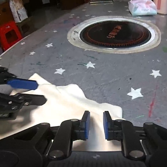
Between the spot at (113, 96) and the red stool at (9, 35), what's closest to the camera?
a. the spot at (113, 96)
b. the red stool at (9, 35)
a. the spot at (113, 96)

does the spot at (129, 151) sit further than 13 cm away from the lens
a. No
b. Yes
a. No

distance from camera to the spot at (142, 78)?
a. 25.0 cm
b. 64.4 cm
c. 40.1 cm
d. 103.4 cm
a. 25.0 cm

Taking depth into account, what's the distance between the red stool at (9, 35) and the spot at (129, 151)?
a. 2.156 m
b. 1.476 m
a. 2.156 m

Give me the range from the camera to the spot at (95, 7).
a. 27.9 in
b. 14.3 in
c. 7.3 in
a. 27.9 in

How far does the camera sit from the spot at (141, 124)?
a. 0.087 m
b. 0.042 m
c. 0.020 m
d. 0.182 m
d. 0.182 m

